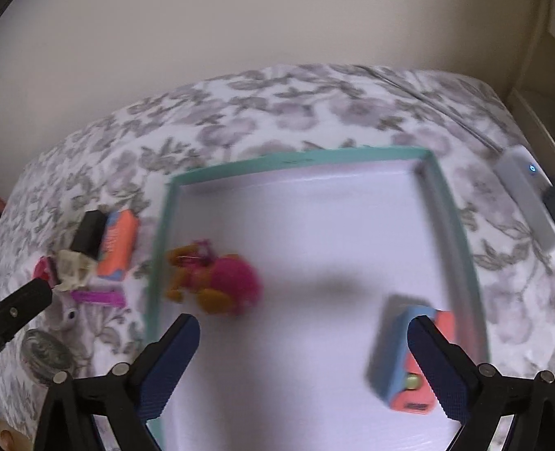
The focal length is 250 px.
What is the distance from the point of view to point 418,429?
0.109m

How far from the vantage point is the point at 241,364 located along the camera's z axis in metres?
0.158

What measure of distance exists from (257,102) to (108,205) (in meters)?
0.229

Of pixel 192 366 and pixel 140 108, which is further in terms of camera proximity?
pixel 140 108

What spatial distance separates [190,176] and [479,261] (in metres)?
0.262

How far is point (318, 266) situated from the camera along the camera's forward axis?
7.13 inches

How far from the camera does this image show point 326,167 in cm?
20.9

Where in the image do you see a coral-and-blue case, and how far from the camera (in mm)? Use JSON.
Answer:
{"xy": [395, 363], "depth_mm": 122}

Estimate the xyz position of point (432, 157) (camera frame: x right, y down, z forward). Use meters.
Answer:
(0.128, -0.060, 0.177)

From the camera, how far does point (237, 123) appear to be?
0.280 meters

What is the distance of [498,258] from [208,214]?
26.3 centimetres

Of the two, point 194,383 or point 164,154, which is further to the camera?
point 164,154

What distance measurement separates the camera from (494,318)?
0.133 meters

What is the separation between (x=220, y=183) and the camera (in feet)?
0.739

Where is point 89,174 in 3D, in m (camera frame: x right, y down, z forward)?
(-0.300, -0.085, 0.313)

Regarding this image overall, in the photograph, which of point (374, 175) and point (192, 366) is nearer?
point (192, 366)

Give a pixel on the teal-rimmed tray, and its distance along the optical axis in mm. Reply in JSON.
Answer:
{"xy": [461, 241], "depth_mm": 145}

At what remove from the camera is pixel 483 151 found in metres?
0.205

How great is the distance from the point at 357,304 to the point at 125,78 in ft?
1.743
